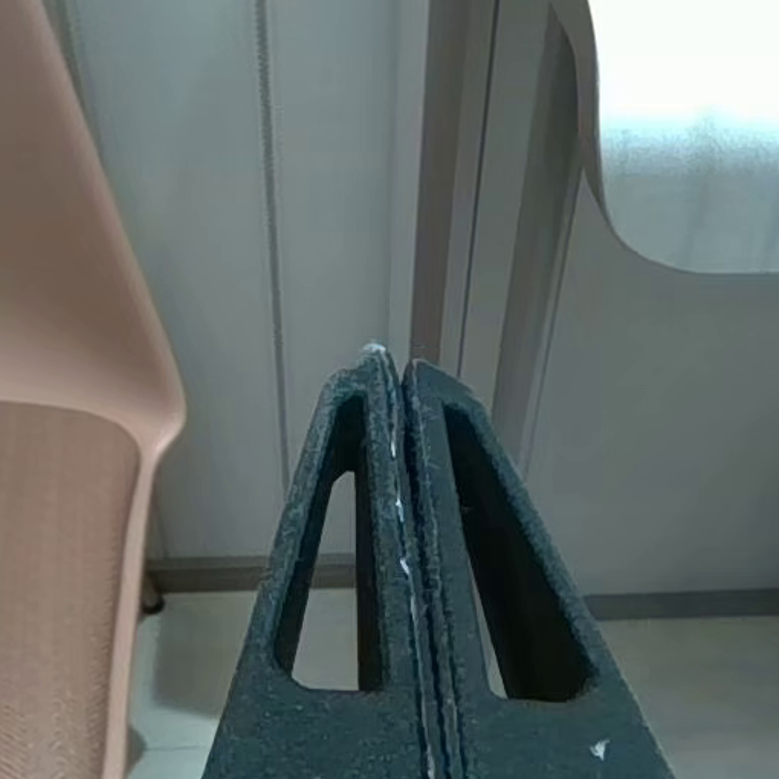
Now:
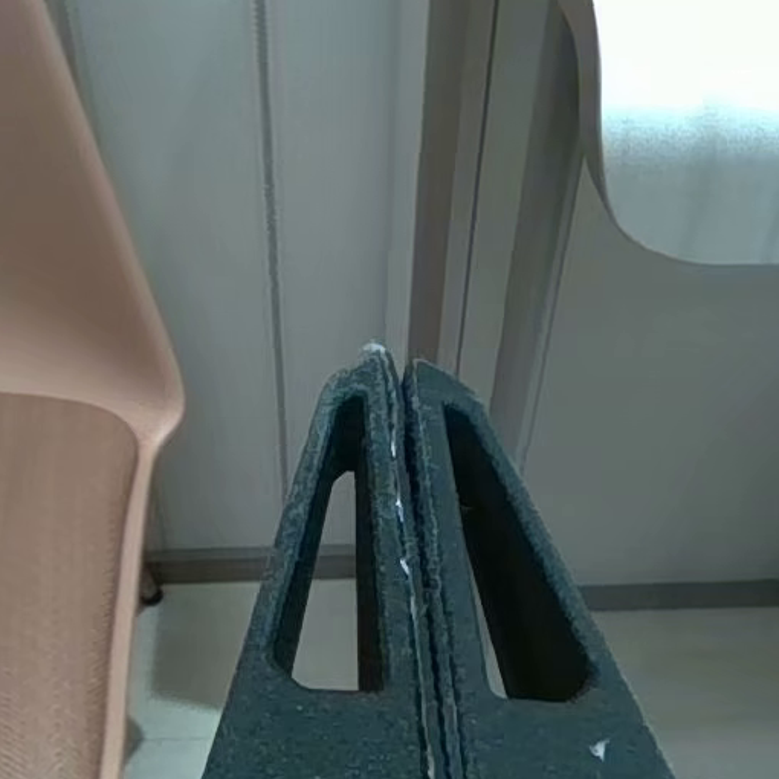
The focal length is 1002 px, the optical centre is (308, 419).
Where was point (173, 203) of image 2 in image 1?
[175, 213]
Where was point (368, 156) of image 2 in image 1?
[369, 166]
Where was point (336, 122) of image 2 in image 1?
[337, 132]
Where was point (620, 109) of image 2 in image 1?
[618, 120]
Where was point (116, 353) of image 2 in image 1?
[118, 362]
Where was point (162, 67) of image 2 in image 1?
[164, 78]
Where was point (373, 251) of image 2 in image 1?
[374, 260]
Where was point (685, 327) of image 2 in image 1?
[685, 336]
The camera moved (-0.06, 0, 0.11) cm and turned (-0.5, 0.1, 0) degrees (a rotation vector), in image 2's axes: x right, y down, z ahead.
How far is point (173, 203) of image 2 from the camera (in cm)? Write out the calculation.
In image 1: (175, 213)
Lens distortion: small
Without the rotation = (175, 213) rotated by (0.5, -0.1, 0) degrees = (173, 204)
Disparity in y = 204 - 203 = 1 px, too small to triangulate
Estimated depth ≈ 68.5 cm
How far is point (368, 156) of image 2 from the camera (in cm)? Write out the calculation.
In image 1: (369, 166)
Lens distortion: small
Without the rotation = (369, 166) rotated by (0.5, -0.1, 0) degrees = (367, 157)
Disparity in x = 367 - 368 = -1 px, too small to triangulate
Estimated depth ≈ 65.3 cm
